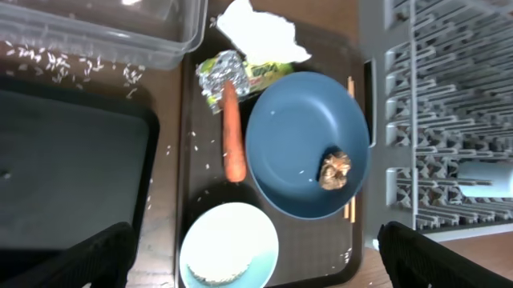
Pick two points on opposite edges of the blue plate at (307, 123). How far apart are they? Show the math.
True span ≈ 20.0 cm
Opposite edges: (307, 72), (307, 218)
Apparent span = 218 - 72 = 146 px
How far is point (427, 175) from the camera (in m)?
0.50
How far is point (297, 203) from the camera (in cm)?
37.6
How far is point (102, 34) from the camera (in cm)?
22.6
